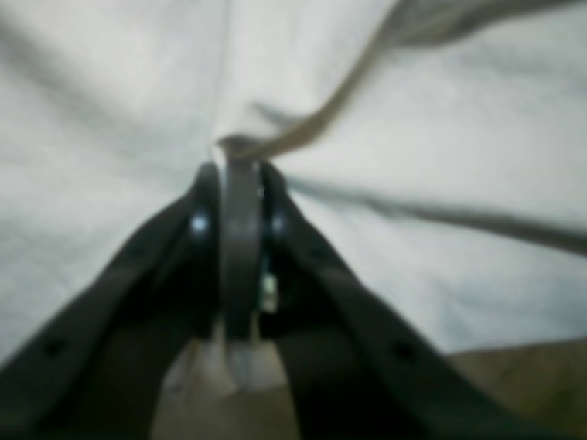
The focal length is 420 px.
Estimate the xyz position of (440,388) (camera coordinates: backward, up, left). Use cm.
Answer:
(-6.1, -2.3, -2.0)

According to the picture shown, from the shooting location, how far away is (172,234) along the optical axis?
0.293ft

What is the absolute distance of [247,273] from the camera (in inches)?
3.74

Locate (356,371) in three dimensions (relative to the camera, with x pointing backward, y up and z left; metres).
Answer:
(-0.069, -0.024, -0.010)

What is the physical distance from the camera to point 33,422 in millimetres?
46

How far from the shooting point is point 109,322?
0.065 m

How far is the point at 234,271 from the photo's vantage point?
94mm

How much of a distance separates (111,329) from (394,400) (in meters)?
0.044

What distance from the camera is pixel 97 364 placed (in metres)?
0.059

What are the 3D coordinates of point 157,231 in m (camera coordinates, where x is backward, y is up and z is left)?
(-0.091, -0.003, 0.031)

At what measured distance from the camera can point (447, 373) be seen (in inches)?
2.55

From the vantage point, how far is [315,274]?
8.3 centimetres

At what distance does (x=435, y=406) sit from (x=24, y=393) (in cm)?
5.4

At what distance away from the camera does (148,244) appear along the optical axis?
0.086 meters

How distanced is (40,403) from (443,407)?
52 millimetres
